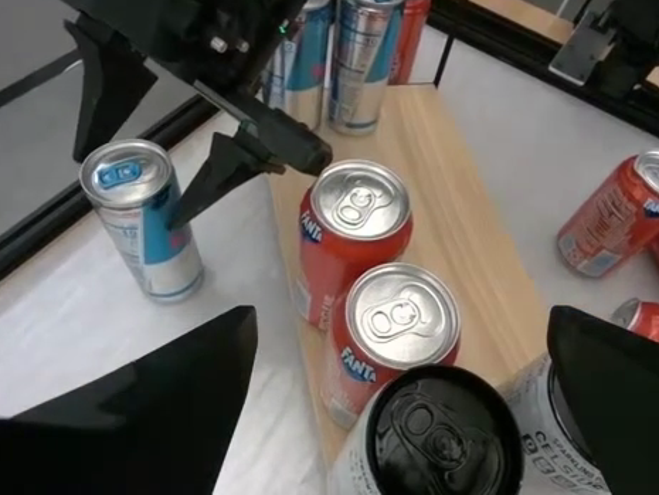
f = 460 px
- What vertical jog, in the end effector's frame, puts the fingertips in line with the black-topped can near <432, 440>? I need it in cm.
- down 6 cm
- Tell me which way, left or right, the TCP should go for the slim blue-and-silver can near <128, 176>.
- left
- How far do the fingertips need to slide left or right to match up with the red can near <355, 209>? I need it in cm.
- left 1 cm
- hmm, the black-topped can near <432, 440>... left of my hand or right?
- right
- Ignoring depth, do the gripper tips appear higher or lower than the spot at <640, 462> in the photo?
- higher
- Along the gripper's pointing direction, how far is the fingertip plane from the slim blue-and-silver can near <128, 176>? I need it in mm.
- 174 mm
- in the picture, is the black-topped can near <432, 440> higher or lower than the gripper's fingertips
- lower
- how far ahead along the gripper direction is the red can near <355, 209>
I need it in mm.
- 137 mm
